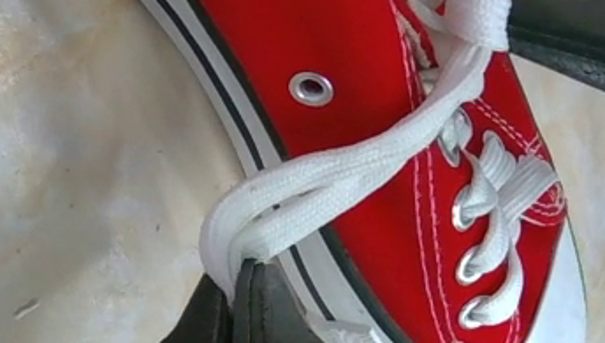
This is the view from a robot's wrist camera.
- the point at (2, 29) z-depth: 13.9 cm
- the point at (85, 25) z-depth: 15.1 cm
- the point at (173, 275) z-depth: 17.4 cm
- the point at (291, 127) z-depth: 14.8 cm
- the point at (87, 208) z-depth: 15.6 cm
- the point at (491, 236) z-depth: 17.1 cm
